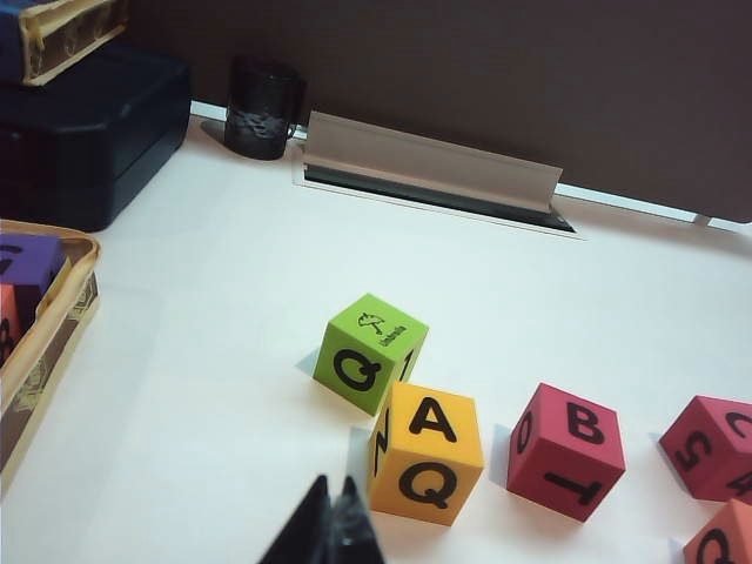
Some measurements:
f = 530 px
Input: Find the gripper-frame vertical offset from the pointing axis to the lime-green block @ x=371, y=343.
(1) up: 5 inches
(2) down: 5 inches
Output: (2) down: 5 inches
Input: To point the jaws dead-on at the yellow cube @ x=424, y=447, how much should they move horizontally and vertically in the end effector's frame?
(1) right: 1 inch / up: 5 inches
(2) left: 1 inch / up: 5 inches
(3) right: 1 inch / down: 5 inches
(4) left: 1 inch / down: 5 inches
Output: (3) right: 1 inch / down: 5 inches
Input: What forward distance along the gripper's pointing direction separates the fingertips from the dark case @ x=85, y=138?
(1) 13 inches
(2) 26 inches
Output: (1) 13 inches
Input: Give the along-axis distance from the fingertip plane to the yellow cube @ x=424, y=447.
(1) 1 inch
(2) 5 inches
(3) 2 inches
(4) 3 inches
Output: (2) 5 inches
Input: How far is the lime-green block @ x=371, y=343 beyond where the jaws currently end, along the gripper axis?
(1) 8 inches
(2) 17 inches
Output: (1) 8 inches
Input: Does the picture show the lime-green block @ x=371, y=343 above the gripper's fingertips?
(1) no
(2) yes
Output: (2) yes
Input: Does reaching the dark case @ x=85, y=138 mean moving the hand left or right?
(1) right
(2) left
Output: (2) left
